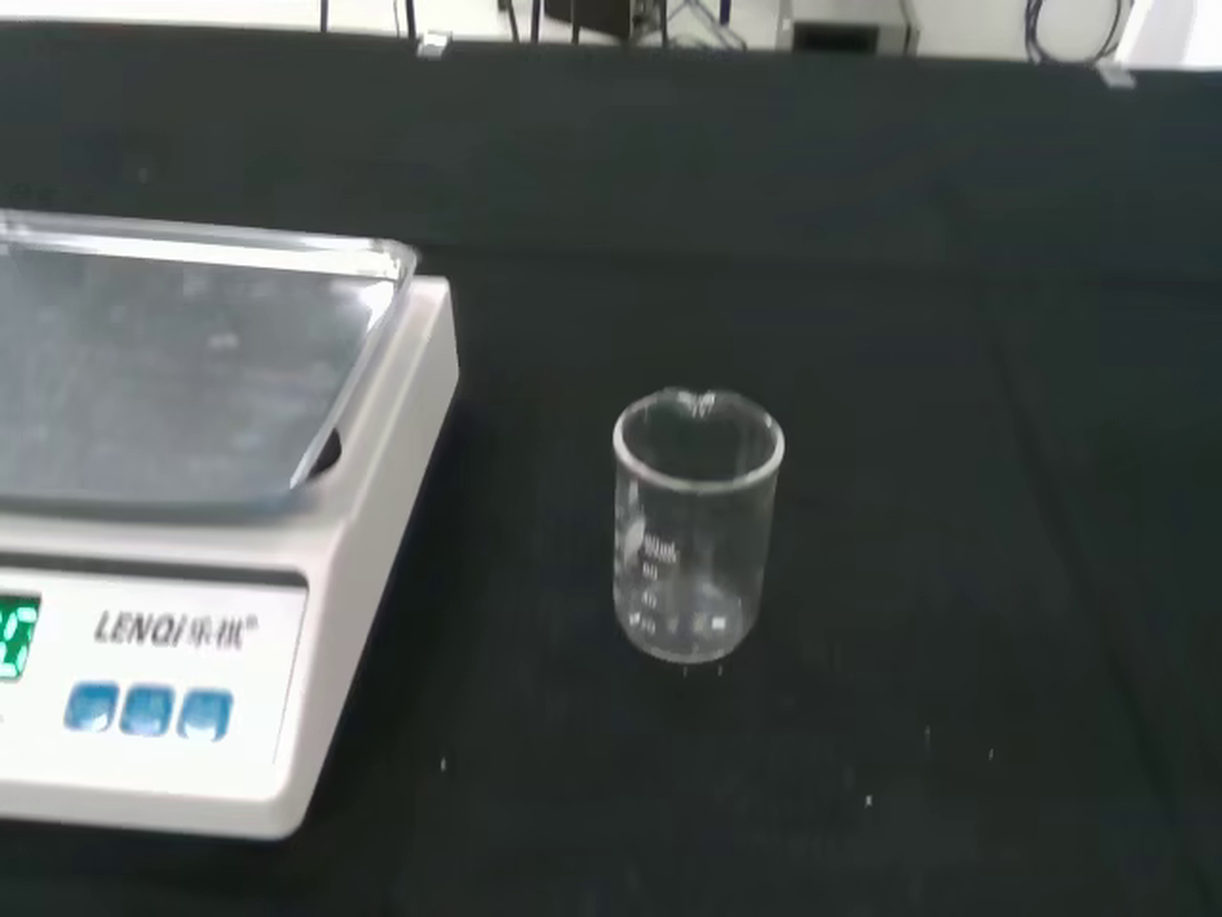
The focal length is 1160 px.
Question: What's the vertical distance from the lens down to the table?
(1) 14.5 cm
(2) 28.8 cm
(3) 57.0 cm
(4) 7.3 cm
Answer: 2

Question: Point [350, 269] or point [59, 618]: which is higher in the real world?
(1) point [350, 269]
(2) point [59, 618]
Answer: 1

